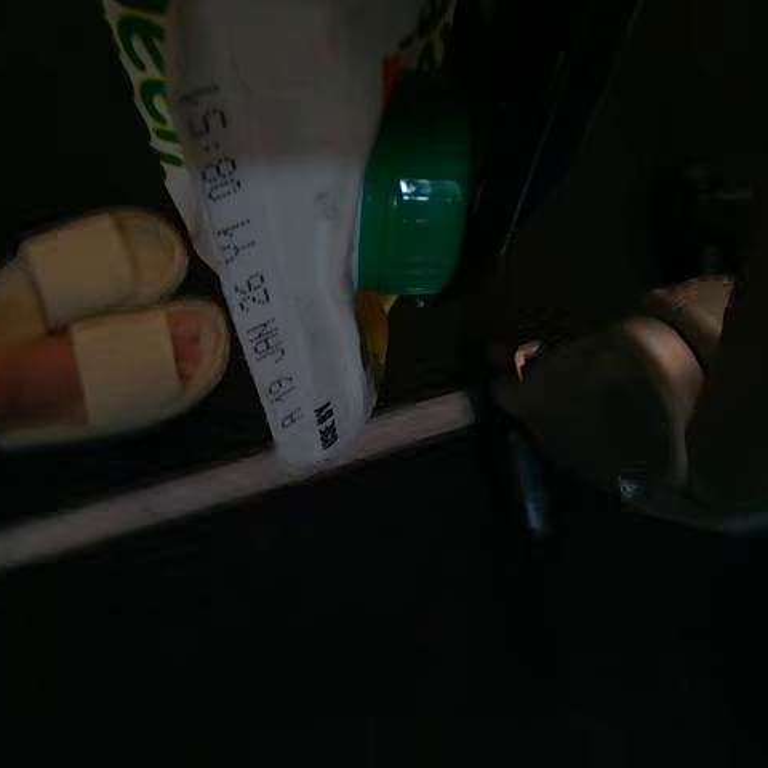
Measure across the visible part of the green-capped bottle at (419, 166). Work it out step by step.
Actual size ~ 2.7 cm
Endpoints: (399, 295), (435, 74)
Size in the image = sqrt((435 - 399)**2 + (295 - 74)**2) = 224 px
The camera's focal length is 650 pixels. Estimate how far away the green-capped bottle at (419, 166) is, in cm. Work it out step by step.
Distance from the camera = focal length * actual size / size in the image = 650 * 2.7 / 224 = 7.8 cm
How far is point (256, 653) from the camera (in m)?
0.56
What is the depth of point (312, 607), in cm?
55.0
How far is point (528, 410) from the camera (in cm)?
48.0
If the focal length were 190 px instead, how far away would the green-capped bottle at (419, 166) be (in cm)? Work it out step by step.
Distance from the camera = focal length * actual size / size in the image = 190 * 2.7 / 224 = 2.3 cm
